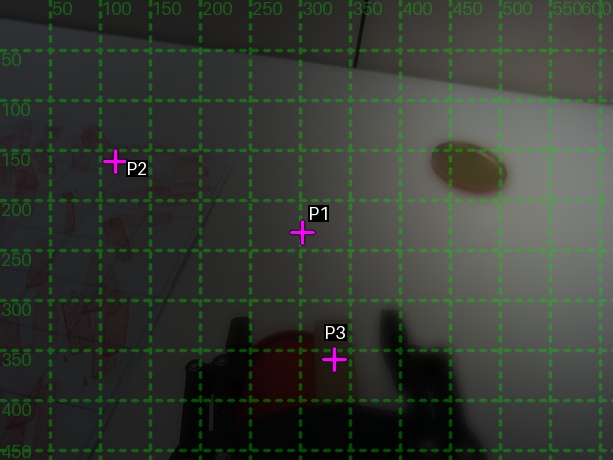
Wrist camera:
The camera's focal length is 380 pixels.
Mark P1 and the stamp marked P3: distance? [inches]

4.3

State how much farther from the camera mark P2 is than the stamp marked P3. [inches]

4.6

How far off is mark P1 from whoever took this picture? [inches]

10.9

